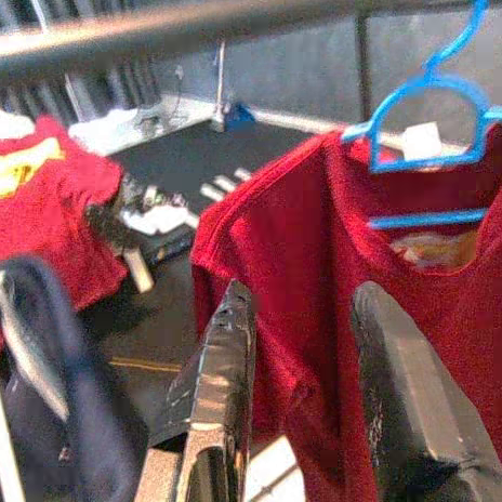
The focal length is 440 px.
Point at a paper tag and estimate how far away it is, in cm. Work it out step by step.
Pixel: (420, 137)
Endpoints: (402, 146), (439, 138)
Apparent size = sqrt((439 - 402)^2 + (146 - 138)^2) = 38 px
Real size ≈ 2.9 cm
Depth = focal length * real size / apparent size = 440 * 2.9 / 38 = 33.6 cm
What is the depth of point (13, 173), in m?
1.192
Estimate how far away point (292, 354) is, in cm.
39.2
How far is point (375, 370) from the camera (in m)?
0.079
